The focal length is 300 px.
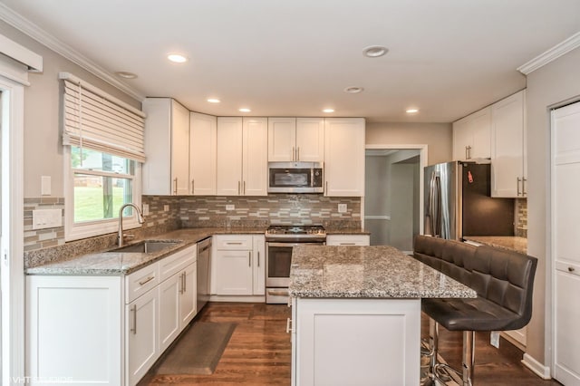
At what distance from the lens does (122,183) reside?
3.06 meters

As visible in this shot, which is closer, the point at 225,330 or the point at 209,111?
the point at 225,330

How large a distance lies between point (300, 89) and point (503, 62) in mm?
1646

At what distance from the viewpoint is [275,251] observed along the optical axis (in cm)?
365

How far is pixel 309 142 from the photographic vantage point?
398 centimetres

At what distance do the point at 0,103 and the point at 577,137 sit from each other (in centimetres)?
362

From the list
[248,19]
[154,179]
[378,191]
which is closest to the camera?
[248,19]

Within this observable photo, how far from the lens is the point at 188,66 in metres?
2.42

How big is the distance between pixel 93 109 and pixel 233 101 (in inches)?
53.2

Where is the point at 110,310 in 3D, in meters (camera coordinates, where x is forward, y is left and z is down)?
(1.83, 1.09, 0.71)

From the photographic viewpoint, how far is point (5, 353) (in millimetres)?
1753

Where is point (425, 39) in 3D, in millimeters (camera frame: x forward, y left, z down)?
(1948, -875, -992)

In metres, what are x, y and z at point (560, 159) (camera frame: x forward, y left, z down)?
(2.16, -1.93, -0.24)

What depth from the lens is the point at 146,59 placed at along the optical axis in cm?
229

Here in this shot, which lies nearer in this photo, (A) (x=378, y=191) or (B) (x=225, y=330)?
(B) (x=225, y=330)

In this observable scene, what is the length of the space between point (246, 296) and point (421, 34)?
3220mm

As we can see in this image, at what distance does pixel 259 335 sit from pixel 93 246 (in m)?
1.64

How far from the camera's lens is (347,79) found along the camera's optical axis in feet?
8.68

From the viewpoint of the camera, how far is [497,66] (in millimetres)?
2383

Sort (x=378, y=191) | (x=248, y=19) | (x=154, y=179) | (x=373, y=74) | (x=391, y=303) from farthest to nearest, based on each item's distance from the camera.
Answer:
(x=378, y=191)
(x=154, y=179)
(x=373, y=74)
(x=248, y=19)
(x=391, y=303)

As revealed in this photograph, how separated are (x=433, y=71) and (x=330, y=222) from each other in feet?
7.70

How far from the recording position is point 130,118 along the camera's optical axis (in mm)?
2951

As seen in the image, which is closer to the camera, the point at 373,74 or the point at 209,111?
the point at 373,74
